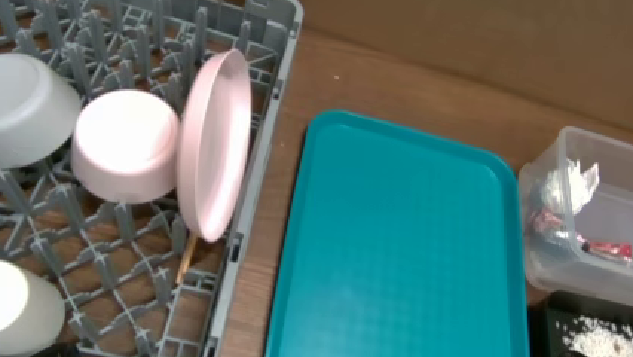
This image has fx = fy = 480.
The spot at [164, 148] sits 47 cm from the camera.
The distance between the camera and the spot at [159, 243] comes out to 51 cm.
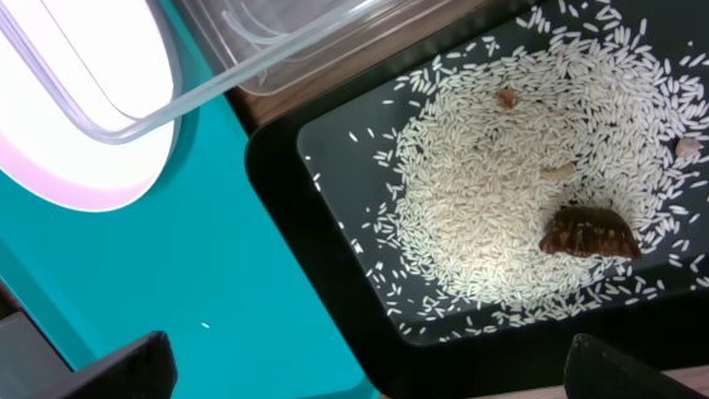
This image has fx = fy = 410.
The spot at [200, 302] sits 32 cm from the camera.
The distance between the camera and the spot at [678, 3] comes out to 16 cm.
